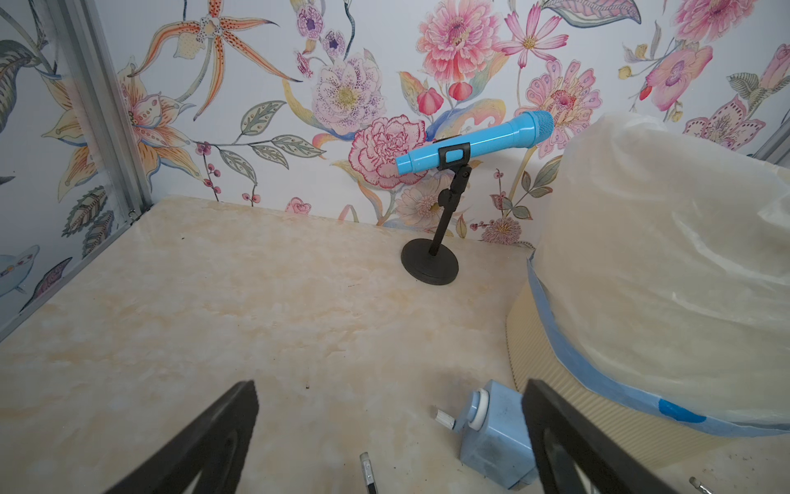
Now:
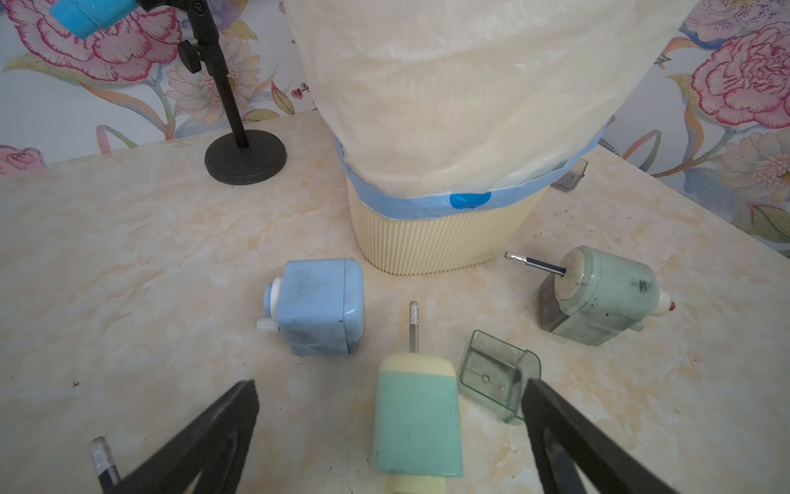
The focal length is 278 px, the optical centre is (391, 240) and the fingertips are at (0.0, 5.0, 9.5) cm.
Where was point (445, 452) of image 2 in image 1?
out of view
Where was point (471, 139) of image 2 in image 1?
[708, 371]
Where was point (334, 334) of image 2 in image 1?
[518, 466]
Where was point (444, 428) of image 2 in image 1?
out of view
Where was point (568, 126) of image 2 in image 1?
out of view
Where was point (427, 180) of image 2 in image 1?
[646, 379]
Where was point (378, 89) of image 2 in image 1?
[642, 308]
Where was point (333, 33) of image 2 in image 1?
[618, 261]
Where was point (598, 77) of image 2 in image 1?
out of view
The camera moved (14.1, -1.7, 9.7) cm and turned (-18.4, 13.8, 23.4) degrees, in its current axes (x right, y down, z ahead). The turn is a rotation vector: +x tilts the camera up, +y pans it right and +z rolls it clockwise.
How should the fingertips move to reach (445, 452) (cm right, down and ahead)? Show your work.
Same point in image 1: out of view, so can't triangulate
Depth by eye ≈ 15.8 cm
Right of the camera ≈ 3.1 cm
Down from the camera ≈ 11.3 cm
Offset = (right, down, depth) − fingertips = (3.1, 11.3, 15.8) − (0.0, 5.0, 9.5) = (3.1, 6.3, 6.3) cm
Would closing now pinch that exact spot? no
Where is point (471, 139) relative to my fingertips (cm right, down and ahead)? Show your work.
Same point in image 1: (708, 371)
Lens distortion: small
Corrected for the turn = (708, 371) rotated by (18.4, -13.8, -23.4) degrees = (585, 168)
Parallax in x = 585 − 471 = 114 px
Pixels from centre = 585 − 391 = 194 px
Depth = (focal length × move right − pixels from centre × move ahead) / parallax = (278 × 14.1 − 194 × 9.7) / 114 = (3919.8 − 1881.8) / 114 = 2038 / 114 = 17.9 cm
Right of the camera ≈ 5.2 cm
Down from the camera ≈ -6.1 cm
Offset = (right, down, depth) − fingertips = (5.2, -6.1, 17.9) − (0.0, 5.0, 9.5) = (5.2, -11.1, 8.4) cm
Would closing now pinch that exact spot? no
